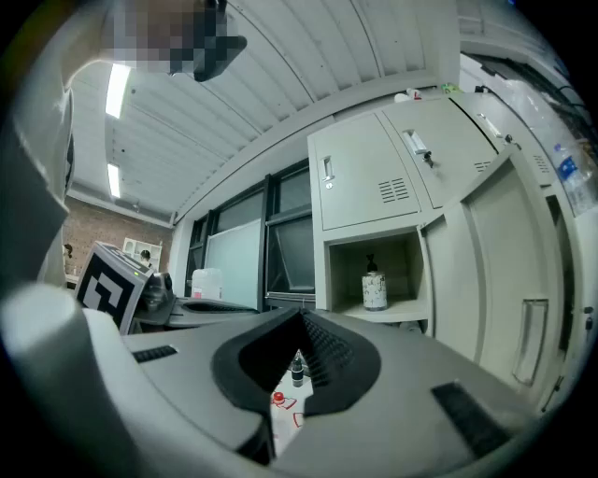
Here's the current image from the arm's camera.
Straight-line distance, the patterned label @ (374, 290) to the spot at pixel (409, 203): 0.8ft.
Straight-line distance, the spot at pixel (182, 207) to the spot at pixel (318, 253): 12.1ft.
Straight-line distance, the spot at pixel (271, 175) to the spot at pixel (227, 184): 2.3ft.
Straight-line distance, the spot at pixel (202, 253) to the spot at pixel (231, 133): 6.5ft.
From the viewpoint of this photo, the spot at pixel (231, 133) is 4.4ft away.
